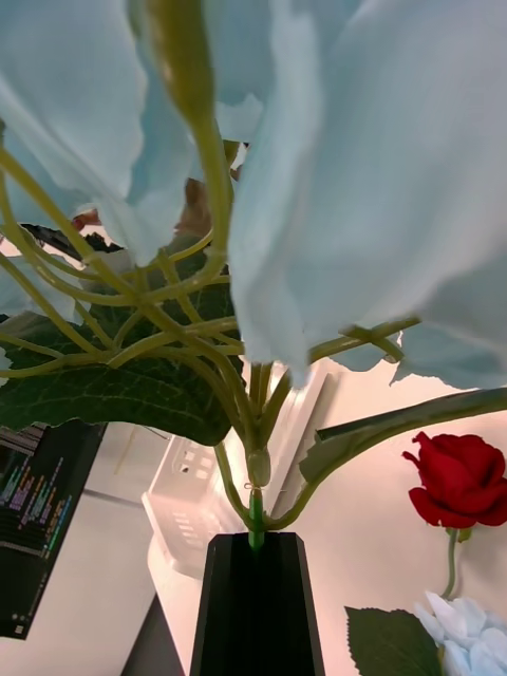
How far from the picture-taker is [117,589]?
2031 mm

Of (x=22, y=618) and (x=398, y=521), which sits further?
(x=22, y=618)

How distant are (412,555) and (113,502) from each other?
1884mm

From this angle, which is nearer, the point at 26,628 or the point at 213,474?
the point at 213,474

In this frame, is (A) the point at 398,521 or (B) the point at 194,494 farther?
(B) the point at 194,494

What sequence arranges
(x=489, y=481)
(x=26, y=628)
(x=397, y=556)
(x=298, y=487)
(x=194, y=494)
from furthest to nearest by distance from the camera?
1. (x=26, y=628)
2. (x=194, y=494)
3. (x=298, y=487)
4. (x=397, y=556)
5. (x=489, y=481)

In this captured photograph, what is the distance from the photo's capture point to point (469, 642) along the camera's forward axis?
25.1 cm

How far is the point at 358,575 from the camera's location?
441 millimetres

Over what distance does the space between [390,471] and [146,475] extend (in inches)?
71.12

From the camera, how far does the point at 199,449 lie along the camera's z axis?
2.663 feet

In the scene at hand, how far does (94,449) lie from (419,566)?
1.822m

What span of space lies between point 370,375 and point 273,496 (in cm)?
22.0

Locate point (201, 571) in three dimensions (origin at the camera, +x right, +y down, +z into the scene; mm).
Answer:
(-64, 318, 564)

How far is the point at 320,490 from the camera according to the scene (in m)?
0.547

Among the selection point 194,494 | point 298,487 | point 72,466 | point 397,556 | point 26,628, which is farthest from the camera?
point 72,466

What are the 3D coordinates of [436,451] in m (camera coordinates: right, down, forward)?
(0.162, 0.096, 0.354)

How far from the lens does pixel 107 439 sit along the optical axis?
1.999 metres

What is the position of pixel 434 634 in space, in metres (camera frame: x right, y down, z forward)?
(0.128, 0.202, 0.281)

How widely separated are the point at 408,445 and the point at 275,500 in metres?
0.222

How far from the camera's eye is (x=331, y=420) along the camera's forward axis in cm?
59.0

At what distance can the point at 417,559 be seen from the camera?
1.284 feet

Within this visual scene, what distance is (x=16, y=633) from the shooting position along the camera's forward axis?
1.529 meters

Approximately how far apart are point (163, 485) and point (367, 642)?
0.533 metres
